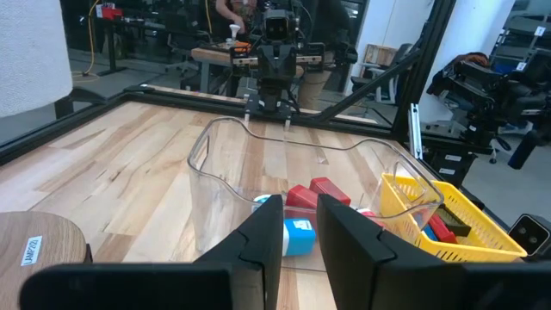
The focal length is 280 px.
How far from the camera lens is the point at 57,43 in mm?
174

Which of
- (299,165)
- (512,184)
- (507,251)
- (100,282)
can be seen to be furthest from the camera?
(512,184)

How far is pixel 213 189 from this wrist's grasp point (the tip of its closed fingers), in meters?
0.157

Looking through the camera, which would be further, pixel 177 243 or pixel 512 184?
pixel 512 184

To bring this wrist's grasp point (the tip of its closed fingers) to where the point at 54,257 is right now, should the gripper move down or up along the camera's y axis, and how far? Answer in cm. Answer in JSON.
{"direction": "down", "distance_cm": 6.7}

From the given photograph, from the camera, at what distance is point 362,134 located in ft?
2.589

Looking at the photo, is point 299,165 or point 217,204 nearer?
point 217,204

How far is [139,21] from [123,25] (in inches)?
10.01

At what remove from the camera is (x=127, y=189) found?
1.280ft

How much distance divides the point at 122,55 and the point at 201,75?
3.111 m

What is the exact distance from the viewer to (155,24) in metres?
4.273

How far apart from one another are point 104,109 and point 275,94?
0.406m

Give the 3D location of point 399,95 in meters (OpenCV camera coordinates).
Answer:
(0.335, -0.173, 0.763)

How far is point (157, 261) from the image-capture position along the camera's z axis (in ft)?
0.950

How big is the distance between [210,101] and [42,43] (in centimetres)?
63.9

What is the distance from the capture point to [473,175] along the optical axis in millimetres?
3135

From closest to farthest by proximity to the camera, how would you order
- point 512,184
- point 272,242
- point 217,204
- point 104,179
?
point 272,242 → point 217,204 → point 104,179 → point 512,184

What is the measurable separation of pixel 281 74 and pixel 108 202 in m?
0.347

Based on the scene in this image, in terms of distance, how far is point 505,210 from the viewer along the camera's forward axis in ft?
8.251

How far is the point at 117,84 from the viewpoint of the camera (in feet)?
11.599

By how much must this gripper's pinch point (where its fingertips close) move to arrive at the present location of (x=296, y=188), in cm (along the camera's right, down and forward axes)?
(1.5, 2.1, 26.1)

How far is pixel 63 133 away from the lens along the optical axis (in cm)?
50.8

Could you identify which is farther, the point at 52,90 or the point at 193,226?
the point at 193,226

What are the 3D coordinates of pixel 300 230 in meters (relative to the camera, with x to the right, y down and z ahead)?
(0.023, 0.073, 0.283)

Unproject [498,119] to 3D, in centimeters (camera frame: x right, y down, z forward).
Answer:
(61.3, -10.7, 76.2)

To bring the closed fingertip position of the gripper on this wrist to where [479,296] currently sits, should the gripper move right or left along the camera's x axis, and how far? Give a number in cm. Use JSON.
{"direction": "right", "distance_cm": 1.6}

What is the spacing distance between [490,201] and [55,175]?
3.243 m
